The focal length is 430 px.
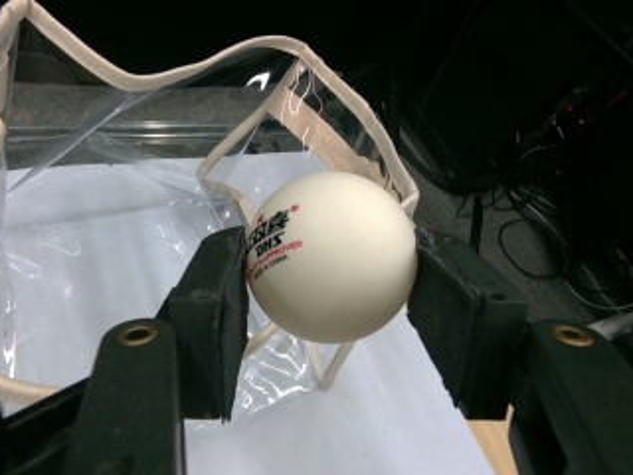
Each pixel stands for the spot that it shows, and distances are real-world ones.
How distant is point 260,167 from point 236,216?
0.077m

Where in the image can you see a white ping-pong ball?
[331,258]

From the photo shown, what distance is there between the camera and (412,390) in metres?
0.394

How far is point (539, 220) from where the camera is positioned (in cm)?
171.8

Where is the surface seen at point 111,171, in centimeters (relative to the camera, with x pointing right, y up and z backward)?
(-19.6, 6.3, -40.0)

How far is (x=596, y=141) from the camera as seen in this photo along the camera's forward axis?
62.96 inches

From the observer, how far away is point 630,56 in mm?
851

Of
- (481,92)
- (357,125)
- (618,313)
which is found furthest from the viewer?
(618,313)

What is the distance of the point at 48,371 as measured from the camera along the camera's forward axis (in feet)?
0.965

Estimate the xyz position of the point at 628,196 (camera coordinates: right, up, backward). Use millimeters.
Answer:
(976, 128, -1394)

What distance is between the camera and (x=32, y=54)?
235 mm

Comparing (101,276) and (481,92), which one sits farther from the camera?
(481,92)

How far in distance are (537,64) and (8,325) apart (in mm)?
1421

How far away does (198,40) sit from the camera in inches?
41.46

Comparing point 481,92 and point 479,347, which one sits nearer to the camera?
point 479,347

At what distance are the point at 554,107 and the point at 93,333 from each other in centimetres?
172.4

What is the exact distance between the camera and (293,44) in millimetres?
324

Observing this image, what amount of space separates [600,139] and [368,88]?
87.1cm
